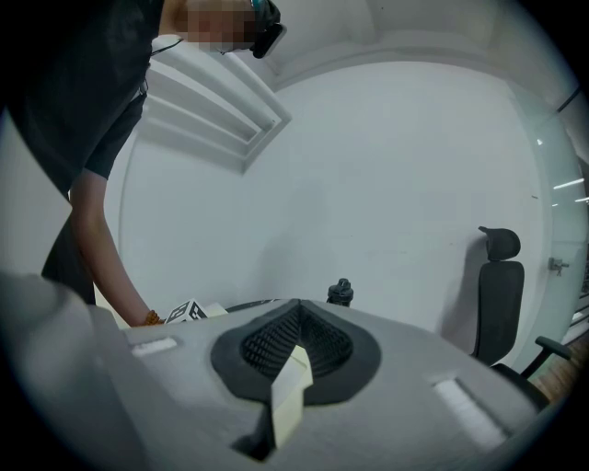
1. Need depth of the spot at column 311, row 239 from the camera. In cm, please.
91.3 centimeters
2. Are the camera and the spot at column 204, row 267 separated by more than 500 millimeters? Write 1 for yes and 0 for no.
1
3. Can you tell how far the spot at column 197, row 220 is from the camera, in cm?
97.4 centimeters
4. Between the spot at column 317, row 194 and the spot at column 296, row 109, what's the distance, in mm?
899 millimeters
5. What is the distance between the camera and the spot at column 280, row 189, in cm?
106.7 centimeters
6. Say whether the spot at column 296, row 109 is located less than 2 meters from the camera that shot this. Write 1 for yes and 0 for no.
1
